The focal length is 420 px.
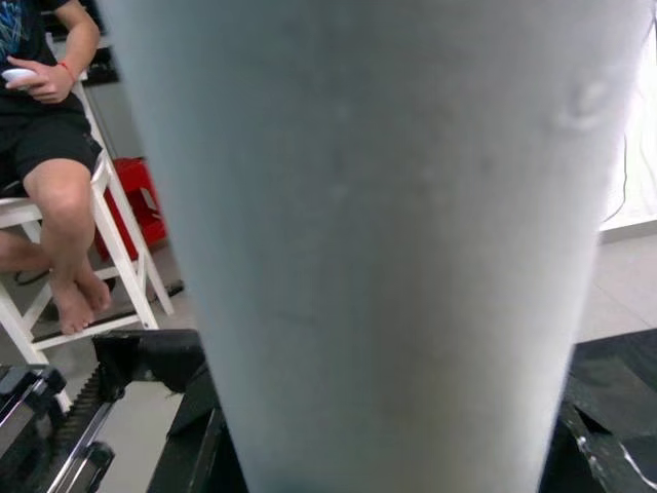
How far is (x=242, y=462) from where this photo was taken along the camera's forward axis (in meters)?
0.066

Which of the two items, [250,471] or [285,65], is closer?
[285,65]

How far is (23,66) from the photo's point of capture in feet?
3.010

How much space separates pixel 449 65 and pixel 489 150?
0.011 meters

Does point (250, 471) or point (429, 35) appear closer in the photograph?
point (429, 35)

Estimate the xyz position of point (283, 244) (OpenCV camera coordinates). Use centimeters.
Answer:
(-0.6, 0.0, 5.0)

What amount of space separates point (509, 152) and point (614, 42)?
0.67 inches

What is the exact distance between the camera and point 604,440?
0.064 meters

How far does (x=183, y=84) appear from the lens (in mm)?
48

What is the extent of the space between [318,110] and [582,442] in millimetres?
63

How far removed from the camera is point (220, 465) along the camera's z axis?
2.47 inches

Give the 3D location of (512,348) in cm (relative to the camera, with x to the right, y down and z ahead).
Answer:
(2.5, 1.5, 5.6)

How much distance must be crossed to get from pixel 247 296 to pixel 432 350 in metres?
0.025

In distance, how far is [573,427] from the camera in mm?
65

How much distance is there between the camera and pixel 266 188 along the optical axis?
0.159 feet

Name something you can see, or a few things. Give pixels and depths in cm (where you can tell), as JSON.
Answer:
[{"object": "white chair", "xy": [104, 215]}, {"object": "leg", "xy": [380, 257], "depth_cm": 5.0}]

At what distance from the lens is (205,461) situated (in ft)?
0.202
